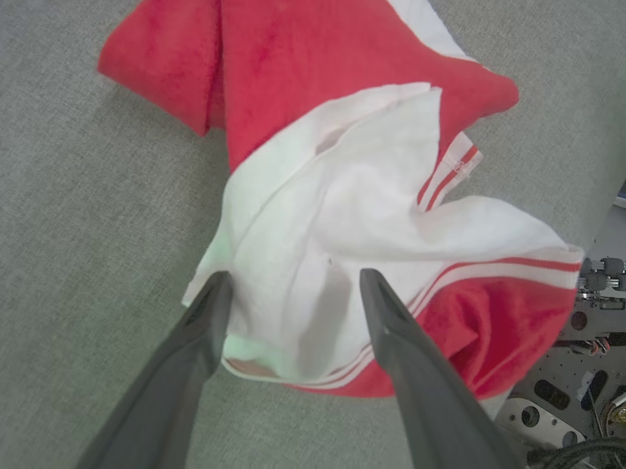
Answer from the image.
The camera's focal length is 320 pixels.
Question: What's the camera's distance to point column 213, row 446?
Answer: 155 millimetres.

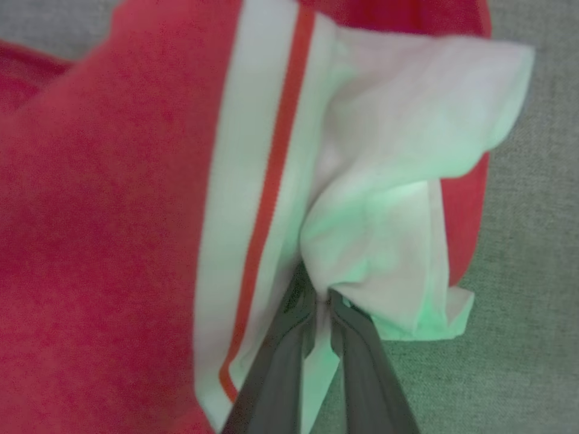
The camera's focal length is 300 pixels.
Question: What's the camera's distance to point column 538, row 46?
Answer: 105 millimetres.

